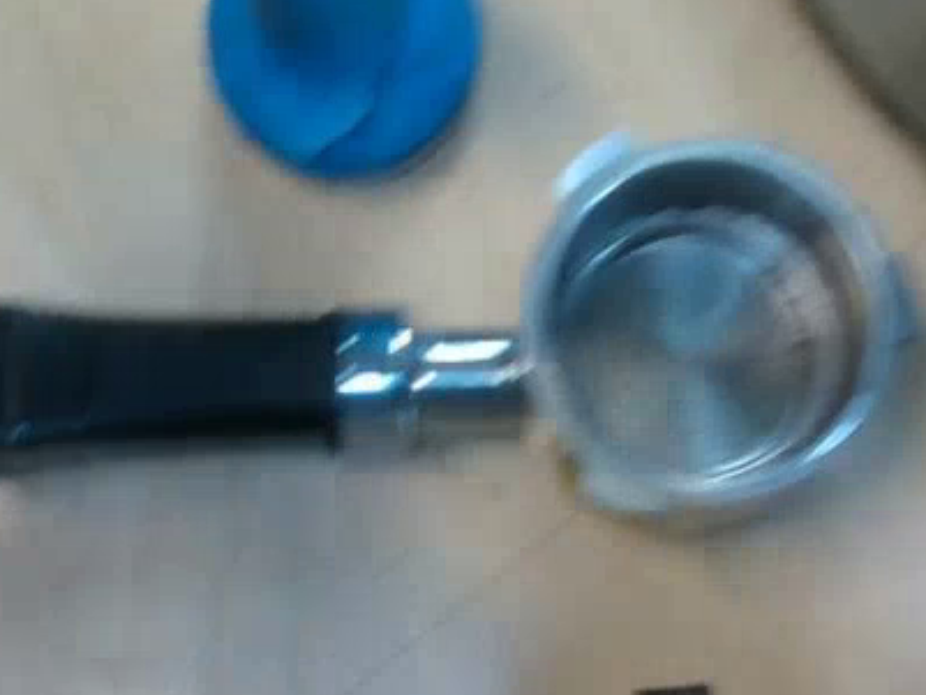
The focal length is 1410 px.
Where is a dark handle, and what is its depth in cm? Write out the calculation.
Location: (17, 375)
Endpoints: (129, 319), (129, 439)
Span in pixels = 439 − 319 = 120 px
Physical span ≈ 2.0 cm
Distance from the camera = focal length × physical span ÷ span in pixels = 1410 × 2.0 ÷ 120 = 23.5 cm
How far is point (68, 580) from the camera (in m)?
0.256
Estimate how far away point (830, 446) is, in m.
0.217
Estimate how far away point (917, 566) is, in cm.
25.4
